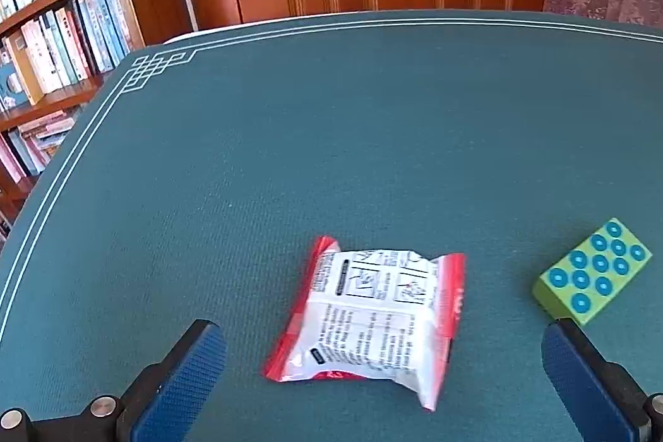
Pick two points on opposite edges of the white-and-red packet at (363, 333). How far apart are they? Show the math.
Real span ≈ 5.1 cm
Opposite edges: (355, 378), (379, 250)
Span in the image = √((379 - 355)² + (378 - 250)²) = 130 px
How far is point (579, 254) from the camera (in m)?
0.161
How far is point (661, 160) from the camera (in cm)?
22.0
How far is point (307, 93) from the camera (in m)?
0.272
